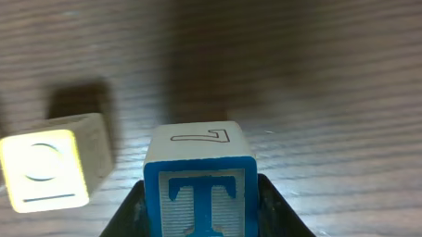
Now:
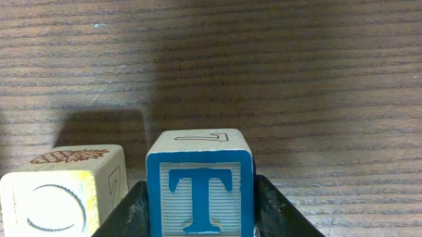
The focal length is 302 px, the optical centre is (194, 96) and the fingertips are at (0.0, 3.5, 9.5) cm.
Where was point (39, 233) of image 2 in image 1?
[35, 183]
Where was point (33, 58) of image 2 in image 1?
[20, 47]
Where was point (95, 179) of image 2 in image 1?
[74, 136]
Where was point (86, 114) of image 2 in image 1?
[71, 89]
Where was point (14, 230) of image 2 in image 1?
[15, 183]
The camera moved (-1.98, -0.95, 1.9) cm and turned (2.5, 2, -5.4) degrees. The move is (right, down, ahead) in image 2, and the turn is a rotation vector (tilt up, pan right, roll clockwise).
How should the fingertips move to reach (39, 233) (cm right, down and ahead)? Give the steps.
Same point in image 1: (35, 183)
Lens distortion: small
With the camera's turn undone = (35, 183) rotated by (-2.5, -2, 5.4) degrees = (11, 183)
Parallax in y = 183 - 233 = -50 px
Pixels from centre = 183 - 96 = 87 px
Depth = (focal length * move down - pixels from centre * move ahead) / parallax = (302 * (-0.95) - 87 * 1.9) / (-50) = (-286.9 - 165.3) / (-50) = -452.2 / (-50) = 9.0 cm
Right of the camera = (x - centre x) * depth / focal length = (39 - 194) * 9.0 / 302 = -4.6 cm
Down from the camera = (y - centre y) * depth / focal length = (233 - 96) * 9.0 / 302 = 4.1 cm
Offset = (right, down, depth) - fingertips = (-4.6, 4.1, 9.0) - (0.0, 3.5, 9.5) = (-4.6, 0.6, -0.5) cm
Between the fingers? maybe
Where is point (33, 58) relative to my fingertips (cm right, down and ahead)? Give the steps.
Same point in image 1: (20, 47)
Lens distortion: small
With the camera's turn undone = (20, 47) rotated by (-2.5, -2, 5.4) degrees = (12, 43)
Parallax in x = 12 - 33 = -21 px
Pixels from centre = 12 - 194 = -182 px
Depth = (focal length * move right - pixels from centre * move ahead) / parallax = (302 * (-1.98) - (-182) * 1.9) / (-21) = (-597.96 - (-345.8)) / (-21) = -252.16 / (-21) = 12.0 cm
Right of the camera = (x - centre x) * depth / focal length = (33 - 194) * 12.0 / 302 = -6.4 cm
Down from the camera = (y - centre y) * depth / focal length = (58 - 96) * 12.0 / 302 = -1.5 cm
Offset = (right, down, depth) - fingertips = (-6.4, -1.5, 12.0) - (0.0, 3.5, 9.5) = (-6.4, -5.0, 2.5) cm
Between the fingers? no
